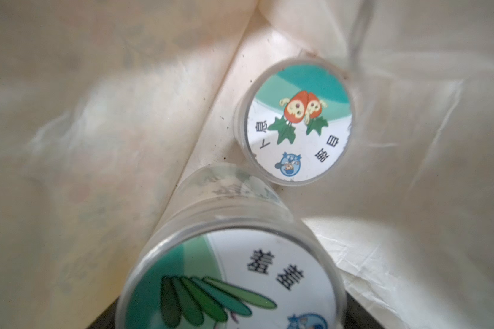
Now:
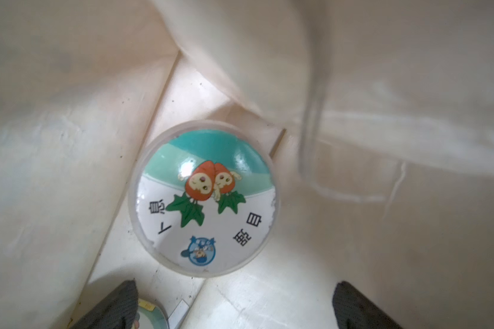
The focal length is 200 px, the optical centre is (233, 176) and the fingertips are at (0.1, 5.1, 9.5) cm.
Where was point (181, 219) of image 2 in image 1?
[278, 137]
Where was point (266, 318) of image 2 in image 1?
[320, 236]
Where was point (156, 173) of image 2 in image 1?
[264, 99]
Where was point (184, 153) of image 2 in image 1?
[286, 83]
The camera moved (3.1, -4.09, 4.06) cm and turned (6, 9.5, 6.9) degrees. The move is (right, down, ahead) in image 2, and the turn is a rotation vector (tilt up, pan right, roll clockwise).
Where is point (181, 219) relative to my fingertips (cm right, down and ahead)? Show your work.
Same point in image 1: (278, 137)
Lens distortion: small, but non-square pixels can throw off triangulation
Estimated depth ≈ 11.6 cm
Right of the camera ≈ -3.0 cm
Down from the camera ≈ 2.3 cm
Offset = (right, down, depth) − fingertips = (-3.0, 2.3, 11.6) − (0.1, 5.1, 9.5) = (-3.1, -2.8, 2.1) cm
Would the fingertips close on that exact spot? no
